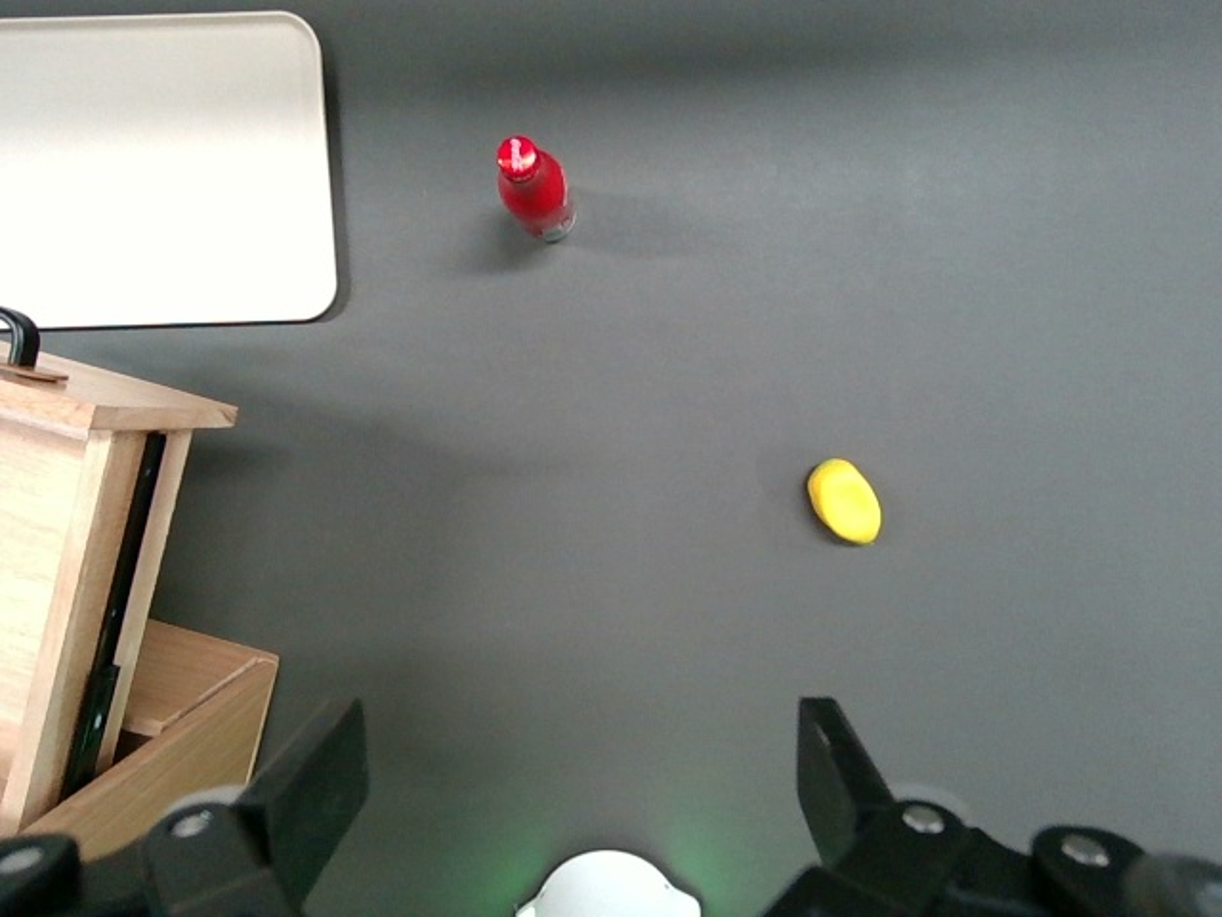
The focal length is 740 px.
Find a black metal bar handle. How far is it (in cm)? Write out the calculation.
Location: (23, 354)
Endpoints: (17, 311), (27, 367)
Span in the image = √((27 - 17)² + (367 - 311)²) = 57 px
Real span ≈ 3.4 cm
Depth = focal length × real span / span in the image = 740 × 3.4 / 57 = 44.1 cm
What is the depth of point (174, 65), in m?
0.652
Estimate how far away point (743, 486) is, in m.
0.708
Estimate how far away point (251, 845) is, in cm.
9.6
